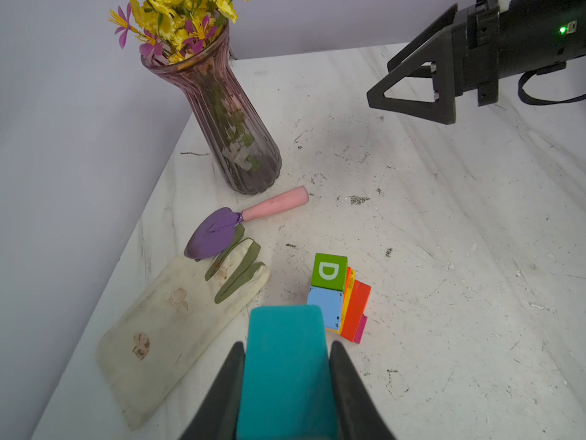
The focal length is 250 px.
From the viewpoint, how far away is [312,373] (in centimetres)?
8.1

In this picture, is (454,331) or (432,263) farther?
(432,263)

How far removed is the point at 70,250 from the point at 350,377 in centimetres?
45.3

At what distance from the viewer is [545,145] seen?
1.113 ft

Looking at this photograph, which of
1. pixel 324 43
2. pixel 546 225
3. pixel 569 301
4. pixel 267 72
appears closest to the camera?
pixel 569 301

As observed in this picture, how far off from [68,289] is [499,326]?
0.56m

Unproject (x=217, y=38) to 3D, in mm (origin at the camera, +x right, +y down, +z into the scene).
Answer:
(-72, -161, 233)

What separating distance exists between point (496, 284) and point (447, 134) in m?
0.21

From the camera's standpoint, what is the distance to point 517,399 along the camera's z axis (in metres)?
0.24

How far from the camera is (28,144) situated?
1.030 feet

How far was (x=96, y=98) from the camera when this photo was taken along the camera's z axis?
387 mm

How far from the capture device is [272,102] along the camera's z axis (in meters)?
0.50

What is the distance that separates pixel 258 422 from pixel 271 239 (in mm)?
301

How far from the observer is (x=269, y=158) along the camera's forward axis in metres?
0.38

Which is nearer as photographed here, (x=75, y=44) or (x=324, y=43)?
(x=75, y=44)

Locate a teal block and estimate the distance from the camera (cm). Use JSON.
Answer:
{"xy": [286, 366], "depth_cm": 8.3}

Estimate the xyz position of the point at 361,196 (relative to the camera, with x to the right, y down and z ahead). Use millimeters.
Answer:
(101, -33, 369)

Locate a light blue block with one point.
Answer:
(326,306)

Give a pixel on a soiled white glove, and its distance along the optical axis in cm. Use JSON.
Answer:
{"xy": [179, 323], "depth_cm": 33.5}

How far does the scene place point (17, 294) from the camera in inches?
12.33
